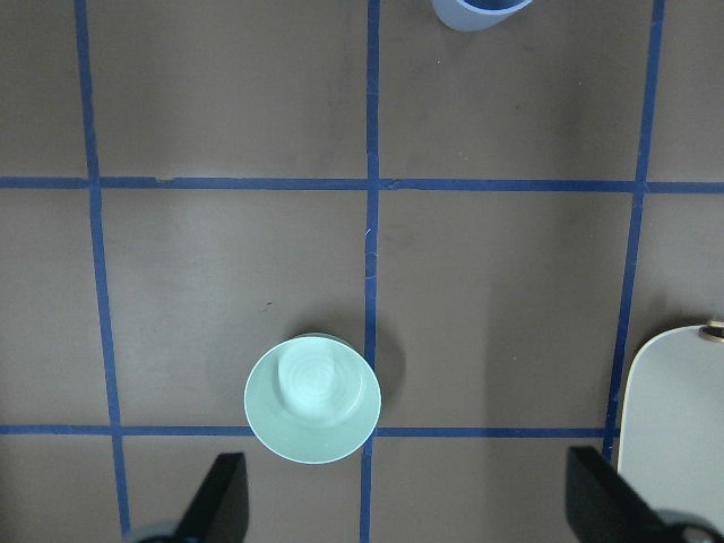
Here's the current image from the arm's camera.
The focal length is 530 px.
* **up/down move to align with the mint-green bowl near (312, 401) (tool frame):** Down by 104 millimeters
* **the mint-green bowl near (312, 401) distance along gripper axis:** 333 millimeters
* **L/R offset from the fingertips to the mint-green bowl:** Left by 62 millimeters
